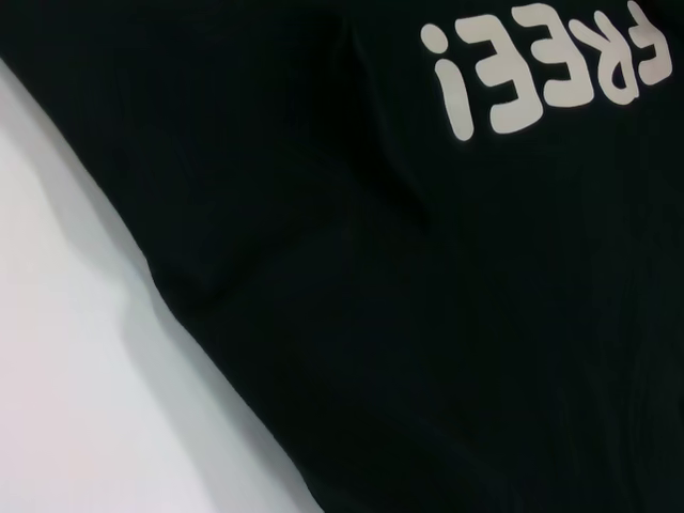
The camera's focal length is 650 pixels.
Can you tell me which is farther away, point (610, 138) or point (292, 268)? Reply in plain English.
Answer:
Looking at point (610, 138) and point (292, 268), the one further back is point (610, 138).
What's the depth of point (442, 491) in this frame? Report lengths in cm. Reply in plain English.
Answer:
From the viewpoint of this photo, point (442, 491) is 22.1 centimeters away.
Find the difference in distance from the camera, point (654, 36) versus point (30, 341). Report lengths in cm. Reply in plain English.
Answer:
The range offset of point (654, 36) beyond point (30, 341) is 16.5 centimeters.
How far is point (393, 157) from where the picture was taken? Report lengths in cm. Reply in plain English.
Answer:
Point (393, 157) sits 24.5 centimeters from the camera.
